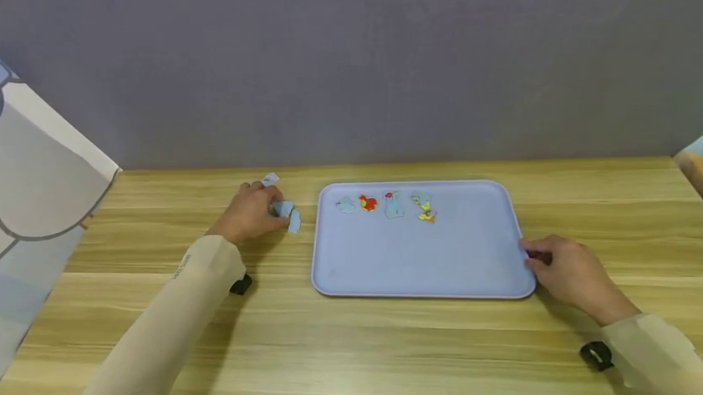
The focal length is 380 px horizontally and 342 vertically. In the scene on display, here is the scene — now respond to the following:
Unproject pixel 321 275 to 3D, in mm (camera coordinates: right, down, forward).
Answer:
(-44, 126, 553)

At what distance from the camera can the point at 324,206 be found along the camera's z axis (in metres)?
0.63

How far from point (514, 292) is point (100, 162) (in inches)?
28.01

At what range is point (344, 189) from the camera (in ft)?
2.12

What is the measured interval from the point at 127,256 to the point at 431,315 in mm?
486

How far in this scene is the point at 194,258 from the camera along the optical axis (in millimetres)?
452

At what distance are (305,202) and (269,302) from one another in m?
0.19

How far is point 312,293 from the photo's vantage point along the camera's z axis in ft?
1.76

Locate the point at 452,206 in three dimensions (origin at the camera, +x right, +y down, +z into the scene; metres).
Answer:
(0.159, 0.016, 0.612)

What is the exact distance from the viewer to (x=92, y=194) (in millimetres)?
644

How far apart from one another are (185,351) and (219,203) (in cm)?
30.6

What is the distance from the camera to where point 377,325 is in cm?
50.5

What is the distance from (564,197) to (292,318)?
0.47 m

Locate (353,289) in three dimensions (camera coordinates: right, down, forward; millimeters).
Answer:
(1, 144, 535)

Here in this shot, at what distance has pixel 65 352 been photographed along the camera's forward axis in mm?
504

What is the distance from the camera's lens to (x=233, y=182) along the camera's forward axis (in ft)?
2.21

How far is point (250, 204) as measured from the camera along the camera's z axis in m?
0.54
